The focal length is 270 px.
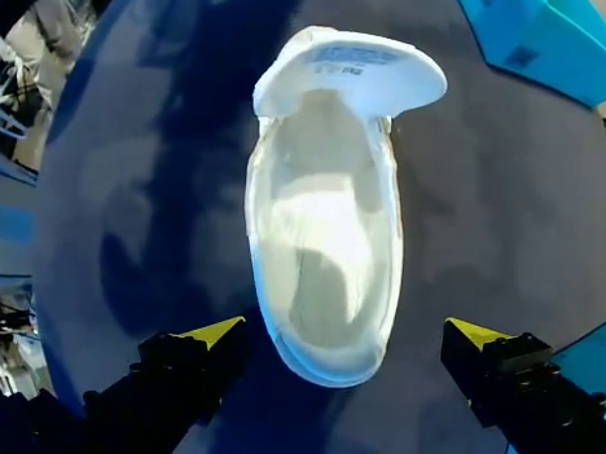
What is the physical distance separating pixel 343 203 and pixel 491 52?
0.30 metres

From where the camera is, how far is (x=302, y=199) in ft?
0.74

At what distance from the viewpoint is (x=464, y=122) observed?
249mm

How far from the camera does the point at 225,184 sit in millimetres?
243

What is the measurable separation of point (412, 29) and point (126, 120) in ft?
1.22

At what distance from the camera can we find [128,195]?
0.796 ft

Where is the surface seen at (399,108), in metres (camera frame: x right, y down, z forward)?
(0.047, -0.060, 0.122)

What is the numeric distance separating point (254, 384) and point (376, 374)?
114 mm

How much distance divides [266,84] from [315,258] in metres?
0.16

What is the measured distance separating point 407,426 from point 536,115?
0.43 m

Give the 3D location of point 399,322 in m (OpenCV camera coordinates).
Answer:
(0.085, 0.088, 0.226)

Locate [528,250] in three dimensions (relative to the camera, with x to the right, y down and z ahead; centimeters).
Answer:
(25.4, 2.8, 23.1)

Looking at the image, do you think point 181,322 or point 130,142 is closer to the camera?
point 181,322

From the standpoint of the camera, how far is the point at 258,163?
122 millimetres

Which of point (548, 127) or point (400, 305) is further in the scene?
point (548, 127)

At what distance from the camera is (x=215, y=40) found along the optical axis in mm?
264

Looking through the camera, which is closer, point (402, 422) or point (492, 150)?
point (402, 422)

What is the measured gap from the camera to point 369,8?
0.27 m

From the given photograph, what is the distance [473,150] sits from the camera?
24.5cm

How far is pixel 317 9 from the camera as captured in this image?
26.9 centimetres

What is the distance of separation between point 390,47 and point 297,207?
0.16 meters
